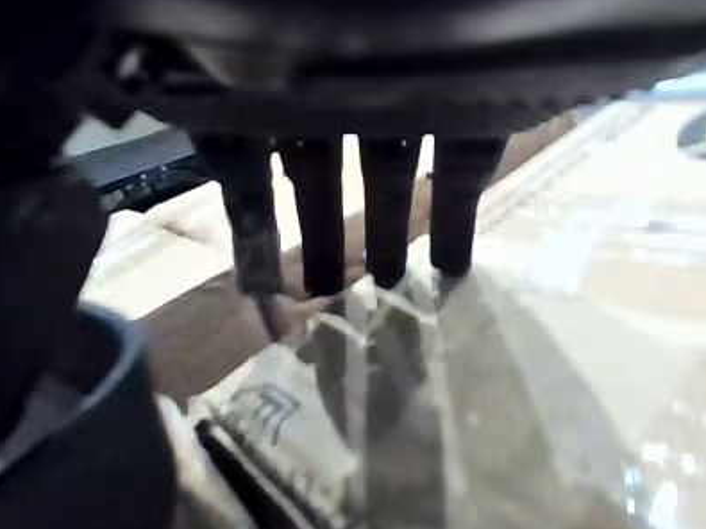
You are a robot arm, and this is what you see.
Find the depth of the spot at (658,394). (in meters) Roughly 0.116 meters from the viewpoint.
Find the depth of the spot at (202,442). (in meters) Roughly 0.107 meters from the viewpoint.
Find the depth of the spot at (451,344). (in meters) Roughly 0.137 meters from the viewpoint.
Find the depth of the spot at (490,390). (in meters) Roughly 0.123 meters from the viewpoint.
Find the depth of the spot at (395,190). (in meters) Roughly 0.125 meters from the viewpoint.
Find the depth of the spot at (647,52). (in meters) Roughly 0.058 meters from the viewpoint.
